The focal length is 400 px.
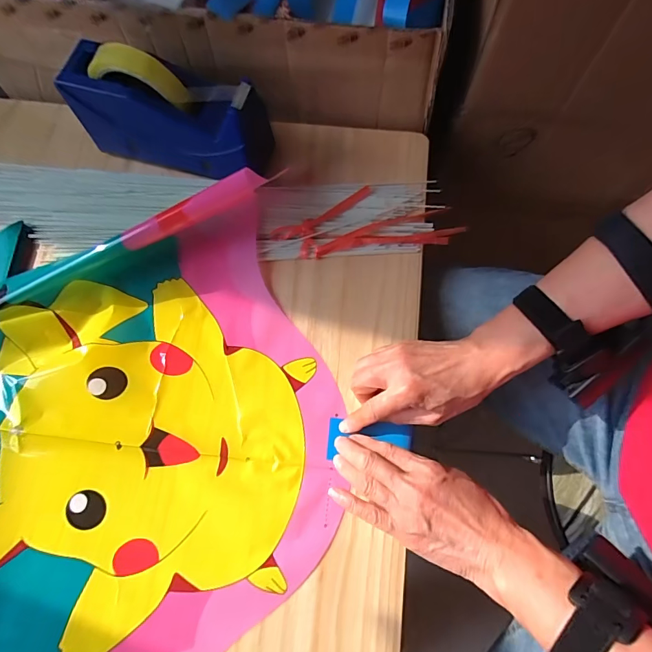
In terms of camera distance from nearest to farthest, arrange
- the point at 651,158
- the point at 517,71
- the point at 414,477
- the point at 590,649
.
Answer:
1. the point at 590,649
2. the point at 414,477
3. the point at 517,71
4. the point at 651,158

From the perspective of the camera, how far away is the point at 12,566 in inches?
14.06

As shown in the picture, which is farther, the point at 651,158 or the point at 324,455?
the point at 651,158

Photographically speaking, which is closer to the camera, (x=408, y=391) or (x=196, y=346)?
(x=408, y=391)

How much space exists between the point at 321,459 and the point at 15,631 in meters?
0.30

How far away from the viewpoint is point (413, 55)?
1.345ft

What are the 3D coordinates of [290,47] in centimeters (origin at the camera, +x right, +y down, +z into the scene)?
(-3.8, -29.8, 42.7)

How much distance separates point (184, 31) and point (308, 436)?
456mm

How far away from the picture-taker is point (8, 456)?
37.5 centimetres

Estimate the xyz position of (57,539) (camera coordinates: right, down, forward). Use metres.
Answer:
(-0.243, 0.193, 0.362)

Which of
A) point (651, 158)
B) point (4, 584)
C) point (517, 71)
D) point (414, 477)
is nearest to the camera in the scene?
point (414, 477)

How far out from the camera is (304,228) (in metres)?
0.44

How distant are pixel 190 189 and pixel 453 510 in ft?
1.38

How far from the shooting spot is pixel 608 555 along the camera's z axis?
29.2 centimetres

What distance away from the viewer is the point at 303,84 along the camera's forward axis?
46.8 cm

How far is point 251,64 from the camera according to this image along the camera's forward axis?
45.4cm

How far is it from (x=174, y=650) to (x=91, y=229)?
422mm

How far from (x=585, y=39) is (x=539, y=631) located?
1.689ft

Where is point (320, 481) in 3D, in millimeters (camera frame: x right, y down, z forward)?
(-5, 144, 371)

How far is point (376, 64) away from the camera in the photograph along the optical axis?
0.43m

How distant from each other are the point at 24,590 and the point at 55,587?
0.03 metres

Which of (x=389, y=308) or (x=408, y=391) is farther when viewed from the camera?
(x=389, y=308)

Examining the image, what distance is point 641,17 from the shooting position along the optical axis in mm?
370
